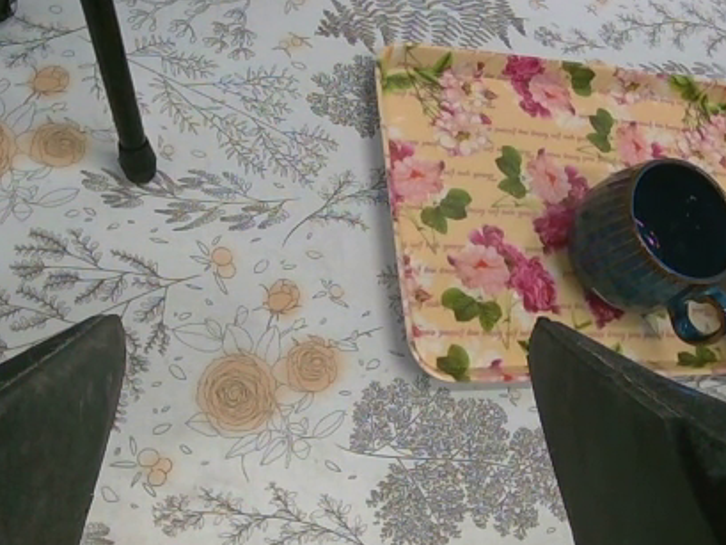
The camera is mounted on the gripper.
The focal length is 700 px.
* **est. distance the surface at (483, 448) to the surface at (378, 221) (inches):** 5.4
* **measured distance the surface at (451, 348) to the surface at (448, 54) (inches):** 7.5
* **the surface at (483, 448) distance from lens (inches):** 14.8
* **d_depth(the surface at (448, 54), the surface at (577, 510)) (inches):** 12.6
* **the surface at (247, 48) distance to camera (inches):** 16.3
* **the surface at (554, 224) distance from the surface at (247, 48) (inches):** 8.5
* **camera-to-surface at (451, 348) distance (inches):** 15.2
